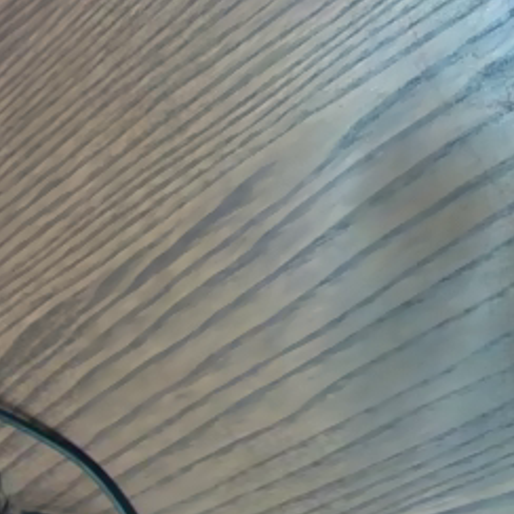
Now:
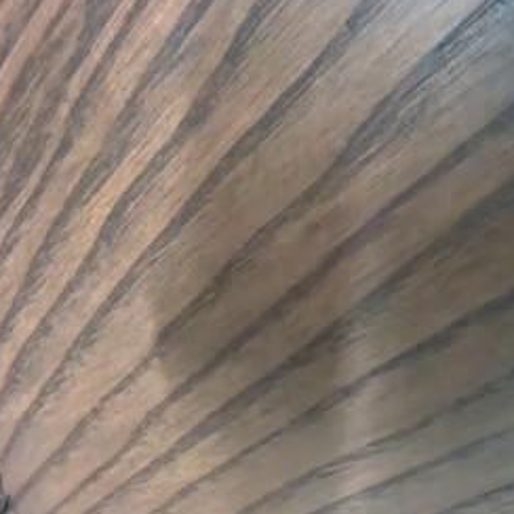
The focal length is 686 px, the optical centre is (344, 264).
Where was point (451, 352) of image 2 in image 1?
[230, 456]
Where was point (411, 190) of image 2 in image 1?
[219, 389]
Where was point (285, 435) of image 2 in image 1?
[153, 489]
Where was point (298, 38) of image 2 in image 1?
[182, 326]
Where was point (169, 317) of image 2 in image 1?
[105, 426]
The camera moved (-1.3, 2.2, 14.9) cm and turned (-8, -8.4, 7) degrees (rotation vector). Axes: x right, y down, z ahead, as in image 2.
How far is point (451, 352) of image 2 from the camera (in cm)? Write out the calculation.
Match in image 1: (230, 456)
Lens distortion: small
Corrected for the turn = (230, 456) rotated by (8, 8.4, -7) degrees = (351, 360)
Parallax in x = 351 − 451 = -100 px
Pixels from centre = 351 − 344 = 7 px
Depth = (focal length × move right − pixels from centre × move ahead) / parallax = (686 × (-1.3) − 7 × 14.9) / (-100) = (-891.8 − 104.3) / (-100) = -996.1 / (-100) = 10.0 cm
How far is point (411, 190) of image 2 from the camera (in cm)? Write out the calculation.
Match in image 1: (219, 389)
Lens distortion: small
Corrected for the turn = (219, 389) rotated by (8, 8.4, -7) degrees = (332, 299)
Parallax in y = 299 − 190 = 109 px
Pixels from centre = 299 − 264 = 35 px
Depth = (focal length × move down − pixels from centre × move ahead) / parallax = (686 × 2.2 − 35 × 14.9) / 109 = (1509.2 − 521.5) / 109 = 987.7 / 109 = 9.1 cm
